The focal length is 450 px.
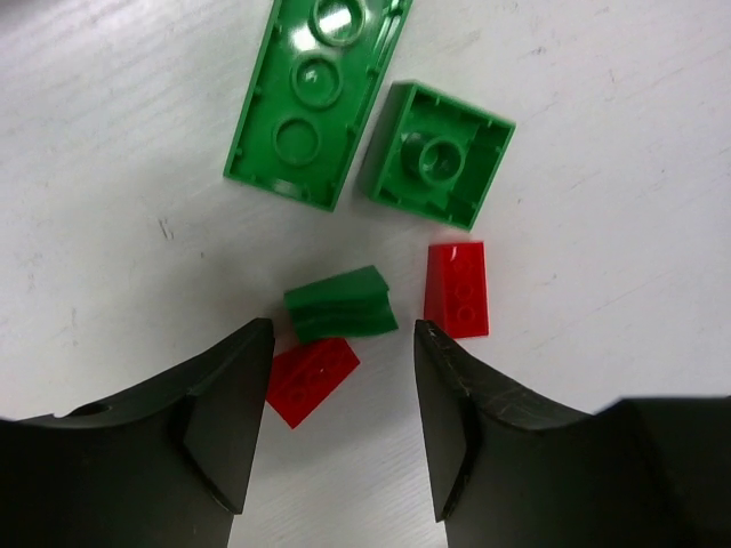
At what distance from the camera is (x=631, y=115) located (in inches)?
5.96

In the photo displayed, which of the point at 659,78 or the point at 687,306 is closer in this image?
the point at 659,78

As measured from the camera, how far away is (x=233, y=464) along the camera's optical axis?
0.350 feet

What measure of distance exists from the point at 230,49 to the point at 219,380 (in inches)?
3.36

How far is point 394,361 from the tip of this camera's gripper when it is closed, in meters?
0.031

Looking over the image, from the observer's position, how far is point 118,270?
133 millimetres

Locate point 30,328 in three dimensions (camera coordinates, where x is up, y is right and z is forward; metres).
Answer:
(-0.015, -0.098, 0.134)

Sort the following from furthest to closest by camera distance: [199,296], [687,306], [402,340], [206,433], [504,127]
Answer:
[687,306]
[402,340]
[199,296]
[504,127]
[206,433]

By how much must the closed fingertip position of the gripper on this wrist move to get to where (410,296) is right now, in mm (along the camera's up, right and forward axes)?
(10, 24, 9)

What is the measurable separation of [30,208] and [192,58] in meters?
0.060

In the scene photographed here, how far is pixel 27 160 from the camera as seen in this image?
11.7 centimetres

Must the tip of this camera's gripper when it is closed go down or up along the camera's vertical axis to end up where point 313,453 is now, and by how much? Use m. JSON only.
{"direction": "down", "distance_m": 0.053}

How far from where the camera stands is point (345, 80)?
0.389 feet

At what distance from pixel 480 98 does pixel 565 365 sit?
4.64 inches

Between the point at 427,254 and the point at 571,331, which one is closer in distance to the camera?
the point at 427,254

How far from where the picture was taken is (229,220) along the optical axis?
135mm

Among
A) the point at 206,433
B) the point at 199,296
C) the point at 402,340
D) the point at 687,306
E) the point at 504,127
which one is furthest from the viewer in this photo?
the point at 687,306

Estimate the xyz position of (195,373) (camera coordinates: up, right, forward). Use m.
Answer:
(-0.020, -0.034, 0.095)

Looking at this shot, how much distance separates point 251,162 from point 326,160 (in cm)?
2.0

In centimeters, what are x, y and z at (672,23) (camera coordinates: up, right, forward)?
(8.2, 10.1, 14.2)

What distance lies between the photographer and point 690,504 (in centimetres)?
3.0

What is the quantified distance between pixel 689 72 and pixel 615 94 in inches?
1.12

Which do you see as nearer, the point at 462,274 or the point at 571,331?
the point at 462,274

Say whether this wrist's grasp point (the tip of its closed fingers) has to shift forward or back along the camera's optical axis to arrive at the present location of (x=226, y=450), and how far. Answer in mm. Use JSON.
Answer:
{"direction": "back", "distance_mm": 48}

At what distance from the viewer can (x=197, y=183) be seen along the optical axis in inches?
5.06

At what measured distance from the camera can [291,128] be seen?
120 millimetres

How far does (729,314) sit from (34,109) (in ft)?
0.894
